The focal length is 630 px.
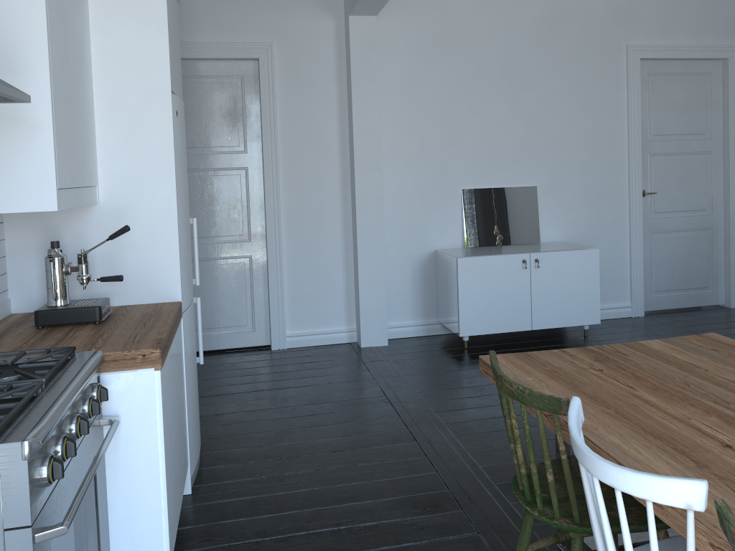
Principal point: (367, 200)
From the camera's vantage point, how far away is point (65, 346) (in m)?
2.10

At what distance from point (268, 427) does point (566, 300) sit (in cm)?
266

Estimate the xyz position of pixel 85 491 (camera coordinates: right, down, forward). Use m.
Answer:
(-0.68, 0.71, 1.53)

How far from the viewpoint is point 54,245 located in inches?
96.0

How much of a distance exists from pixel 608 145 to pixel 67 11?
4702 mm

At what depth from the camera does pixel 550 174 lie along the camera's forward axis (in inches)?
220

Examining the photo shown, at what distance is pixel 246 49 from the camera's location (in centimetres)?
500

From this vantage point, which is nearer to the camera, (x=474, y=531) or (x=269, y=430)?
(x=474, y=531)

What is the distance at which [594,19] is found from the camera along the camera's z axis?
562 cm

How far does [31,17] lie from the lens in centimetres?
205

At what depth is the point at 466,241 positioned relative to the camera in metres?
5.40

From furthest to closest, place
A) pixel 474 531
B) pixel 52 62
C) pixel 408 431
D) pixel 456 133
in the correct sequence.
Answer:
pixel 456 133, pixel 408 431, pixel 474 531, pixel 52 62

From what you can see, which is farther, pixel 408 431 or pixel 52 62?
pixel 408 431

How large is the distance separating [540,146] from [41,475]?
486 centimetres

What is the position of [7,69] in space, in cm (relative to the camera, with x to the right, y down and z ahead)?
(-116, -42, 204)

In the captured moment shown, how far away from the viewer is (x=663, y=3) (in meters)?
5.75

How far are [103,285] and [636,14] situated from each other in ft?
16.6

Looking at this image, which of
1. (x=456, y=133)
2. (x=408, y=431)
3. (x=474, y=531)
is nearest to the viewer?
(x=474, y=531)

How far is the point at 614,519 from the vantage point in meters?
1.74

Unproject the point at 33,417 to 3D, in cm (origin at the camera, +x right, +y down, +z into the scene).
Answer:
(-76, 50, 144)

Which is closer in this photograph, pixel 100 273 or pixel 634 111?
pixel 100 273

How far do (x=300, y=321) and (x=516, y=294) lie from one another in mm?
1753

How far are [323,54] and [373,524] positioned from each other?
11.9ft
